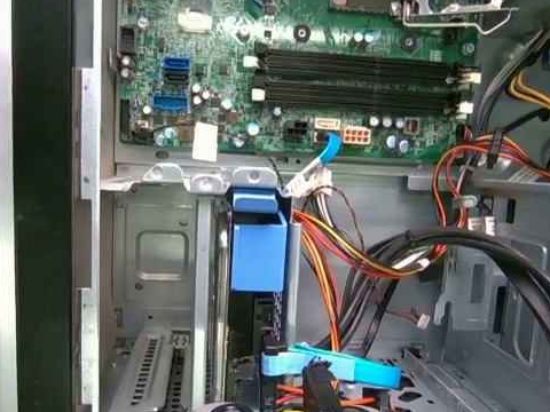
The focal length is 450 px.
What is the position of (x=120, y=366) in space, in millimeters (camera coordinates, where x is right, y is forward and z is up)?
(-98, 279, -102)

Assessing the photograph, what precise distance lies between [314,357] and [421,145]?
211 mm

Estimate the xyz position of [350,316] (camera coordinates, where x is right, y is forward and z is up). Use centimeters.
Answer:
(4.7, 28.8, -7.0)

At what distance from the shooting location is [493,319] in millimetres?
357

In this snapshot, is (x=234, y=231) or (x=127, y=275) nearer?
(x=234, y=231)

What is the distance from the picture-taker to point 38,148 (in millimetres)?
148

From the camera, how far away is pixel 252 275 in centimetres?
18.0

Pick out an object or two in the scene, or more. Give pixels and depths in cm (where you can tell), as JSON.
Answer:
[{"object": "board", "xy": [337, 76], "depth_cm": 31.9}, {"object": "flat blue cable", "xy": [337, 367]}, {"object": "disk", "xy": [257, 260], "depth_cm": 18.0}, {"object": "black case wall", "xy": [45, 226], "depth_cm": 15.0}]

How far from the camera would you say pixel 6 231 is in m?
0.315

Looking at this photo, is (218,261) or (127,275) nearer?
(218,261)

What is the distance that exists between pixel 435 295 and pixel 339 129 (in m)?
0.157

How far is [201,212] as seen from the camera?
0.588 ft

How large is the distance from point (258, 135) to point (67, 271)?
190 mm

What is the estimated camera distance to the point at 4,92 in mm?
306

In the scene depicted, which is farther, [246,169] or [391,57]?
[391,57]

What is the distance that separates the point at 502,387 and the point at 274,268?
202mm

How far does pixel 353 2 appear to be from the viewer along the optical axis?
1.054 ft

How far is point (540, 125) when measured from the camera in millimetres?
361
